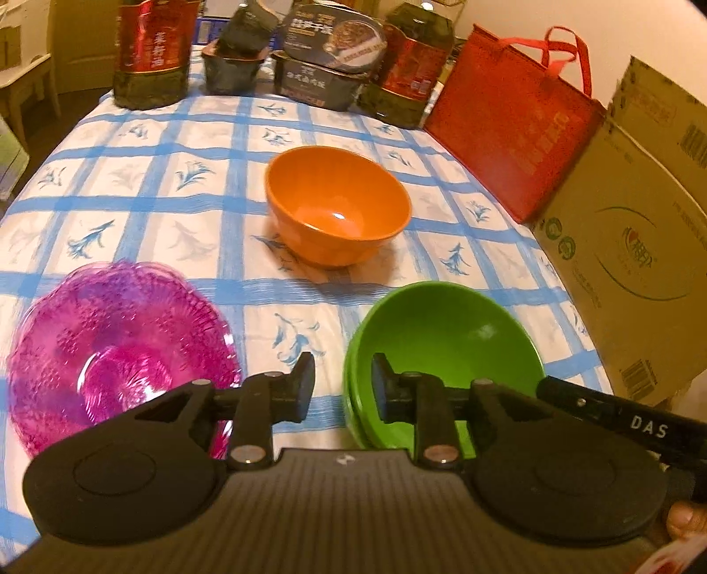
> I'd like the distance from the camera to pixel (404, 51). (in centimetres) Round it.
55 cm
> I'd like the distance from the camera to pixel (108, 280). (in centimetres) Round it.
22 cm
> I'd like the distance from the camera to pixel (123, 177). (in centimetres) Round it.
34 cm
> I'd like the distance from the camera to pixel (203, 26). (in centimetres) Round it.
71 cm
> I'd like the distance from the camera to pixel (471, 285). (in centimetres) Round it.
40 cm
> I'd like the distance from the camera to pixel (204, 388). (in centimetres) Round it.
9 cm
